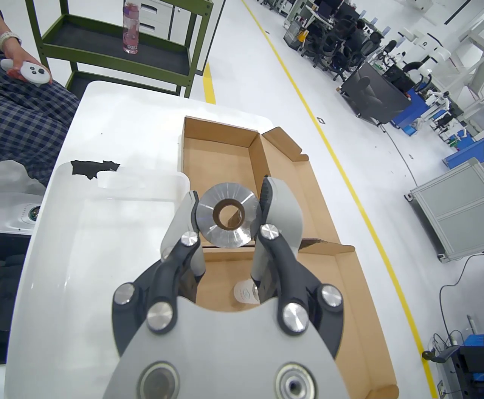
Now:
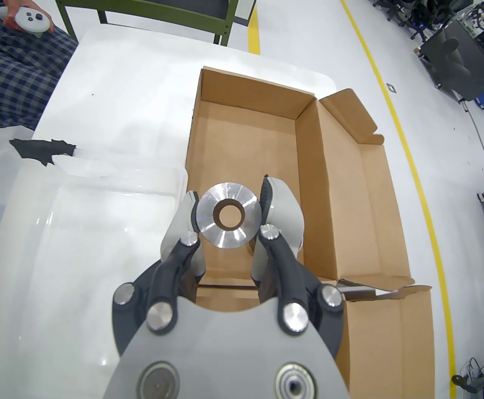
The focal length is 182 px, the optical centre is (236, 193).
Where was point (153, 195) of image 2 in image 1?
[157, 201]
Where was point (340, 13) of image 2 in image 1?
[276, 64]
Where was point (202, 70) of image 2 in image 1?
[185, 118]
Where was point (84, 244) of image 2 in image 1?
[109, 238]
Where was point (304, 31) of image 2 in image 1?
[249, 79]
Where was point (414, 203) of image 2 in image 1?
[353, 207]
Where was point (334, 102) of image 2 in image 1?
[271, 135]
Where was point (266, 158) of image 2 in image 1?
[231, 173]
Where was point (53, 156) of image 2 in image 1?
[98, 172]
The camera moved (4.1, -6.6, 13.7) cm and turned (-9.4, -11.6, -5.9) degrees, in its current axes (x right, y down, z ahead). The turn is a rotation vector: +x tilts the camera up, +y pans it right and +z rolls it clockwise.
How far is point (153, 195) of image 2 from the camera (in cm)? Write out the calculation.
Match in image 1: (157, 201)
Lens distortion: small
With the camera's turn undone = (157, 201) rotated by (9.4, 11.6, 5.9) degrees = (198, 165)
Disparity in x = 198 - 153 = 45 px
Pixels from centre = 198 - 236 = -38 px
Depth = (focal length × move right - pixels from centre × move ahead) / disparity = (182 × 4.1 - (-38) × 13.7) / 45 = (746.2 - (-520.6)) / 45 = 1266.8 / 45 = 28.2 cm
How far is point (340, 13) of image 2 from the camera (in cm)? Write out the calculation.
Match in image 1: (276, 64)
Lens distortion: too large to triangulate
Depth ≈ 210.4 cm
